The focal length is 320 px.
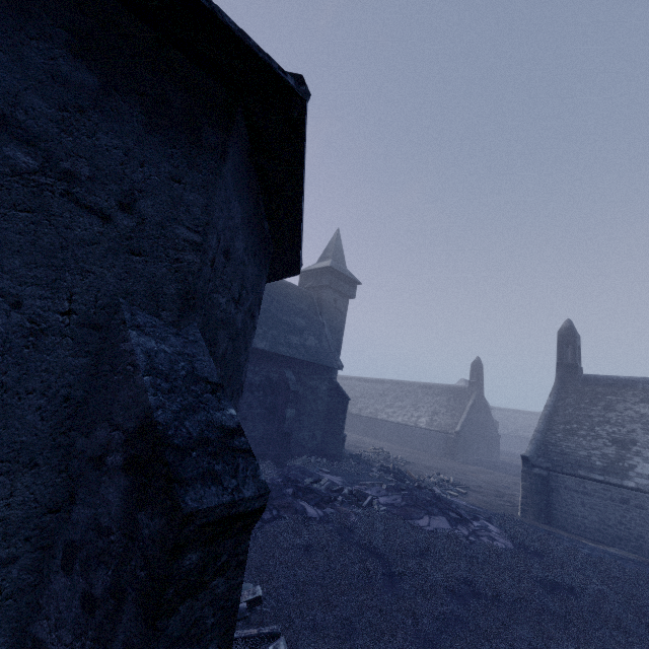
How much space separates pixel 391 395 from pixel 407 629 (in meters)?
43.7

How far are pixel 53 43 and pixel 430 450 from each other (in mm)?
43395

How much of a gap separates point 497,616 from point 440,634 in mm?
1815

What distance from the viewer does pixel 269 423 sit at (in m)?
20.5

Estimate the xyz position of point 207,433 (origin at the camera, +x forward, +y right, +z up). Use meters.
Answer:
(2.10, -0.76, -0.71)

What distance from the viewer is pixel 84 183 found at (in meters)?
2.26

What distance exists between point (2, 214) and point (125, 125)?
3.49ft

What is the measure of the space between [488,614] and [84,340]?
10348 millimetres

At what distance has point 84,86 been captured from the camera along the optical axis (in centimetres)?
229

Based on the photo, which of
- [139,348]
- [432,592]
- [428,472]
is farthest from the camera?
[428,472]

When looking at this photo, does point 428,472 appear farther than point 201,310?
Yes

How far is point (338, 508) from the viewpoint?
13.9m

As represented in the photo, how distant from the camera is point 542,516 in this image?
17.4 meters

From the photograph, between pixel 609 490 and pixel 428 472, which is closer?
pixel 609 490

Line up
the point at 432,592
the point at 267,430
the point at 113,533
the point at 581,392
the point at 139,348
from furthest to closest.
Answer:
the point at 581,392, the point at 267,430, the point at 432,592, the point at 139,348, the point at 113,533

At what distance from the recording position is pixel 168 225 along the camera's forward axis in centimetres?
263

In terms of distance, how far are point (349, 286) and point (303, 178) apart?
25.6m

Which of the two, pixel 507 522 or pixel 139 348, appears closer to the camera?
pixel 139 348

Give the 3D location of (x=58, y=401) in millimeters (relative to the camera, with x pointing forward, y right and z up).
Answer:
(2105, -1727, -497)

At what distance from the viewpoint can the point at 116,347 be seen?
2221 millimetres

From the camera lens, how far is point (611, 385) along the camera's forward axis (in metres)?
21.3

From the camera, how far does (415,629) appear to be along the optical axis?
23.5ft

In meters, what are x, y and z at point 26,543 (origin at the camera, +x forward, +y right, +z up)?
(1.97, -1.81, -1.33)
